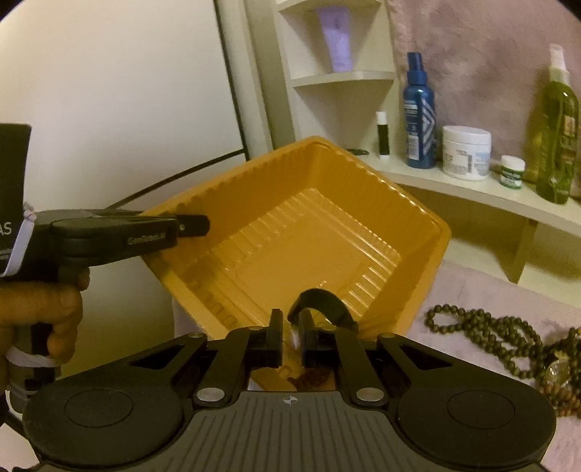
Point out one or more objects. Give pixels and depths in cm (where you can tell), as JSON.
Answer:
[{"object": "small pale bead", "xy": [295, 340]}, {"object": "black ring", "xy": [321, 303]}, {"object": "pink cloth", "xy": [472, 291], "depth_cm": 24.1}, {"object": "tray", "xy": [327, 203], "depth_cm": 34.9}]

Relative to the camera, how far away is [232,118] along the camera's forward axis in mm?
583

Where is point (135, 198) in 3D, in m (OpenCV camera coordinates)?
(-0.337, -0.117, 0.531)

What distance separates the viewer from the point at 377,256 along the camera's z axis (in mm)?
310

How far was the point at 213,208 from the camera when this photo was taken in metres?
0.269

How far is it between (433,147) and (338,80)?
0.143m

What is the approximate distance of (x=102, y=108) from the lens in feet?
1.337

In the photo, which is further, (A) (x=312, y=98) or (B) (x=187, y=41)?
(B) (x=187, y=41)

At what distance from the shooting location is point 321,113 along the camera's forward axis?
1.259 ft

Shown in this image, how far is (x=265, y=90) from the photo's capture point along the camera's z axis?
1.674 feet

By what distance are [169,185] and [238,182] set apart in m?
0.371

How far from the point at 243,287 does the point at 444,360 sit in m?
0.221

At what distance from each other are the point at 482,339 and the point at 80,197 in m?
0.695

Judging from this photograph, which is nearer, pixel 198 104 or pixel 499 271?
pixel 499 271

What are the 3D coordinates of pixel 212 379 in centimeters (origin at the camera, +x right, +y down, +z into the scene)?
(-1.9, 3.2, 6.1)

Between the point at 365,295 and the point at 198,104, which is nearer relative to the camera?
the point at 365,295

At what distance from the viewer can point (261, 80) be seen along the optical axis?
1.653 ft

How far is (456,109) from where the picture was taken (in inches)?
10.09
